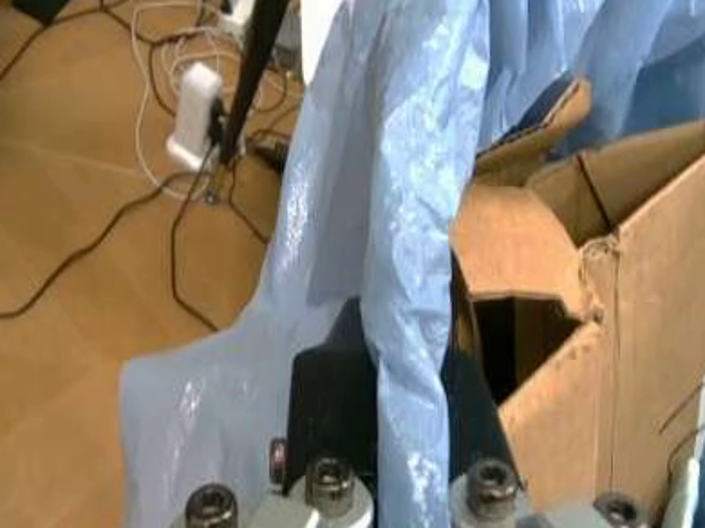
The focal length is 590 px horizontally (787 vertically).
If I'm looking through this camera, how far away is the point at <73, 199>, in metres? 1.187 metres
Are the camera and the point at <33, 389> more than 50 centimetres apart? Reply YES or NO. YES
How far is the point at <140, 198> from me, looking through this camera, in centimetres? 125.1 centimetres
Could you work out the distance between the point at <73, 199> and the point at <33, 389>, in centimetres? 35.0 centimetres
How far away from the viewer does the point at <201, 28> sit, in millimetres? 1647 millimetres
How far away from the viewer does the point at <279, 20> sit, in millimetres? 1035 millimetres
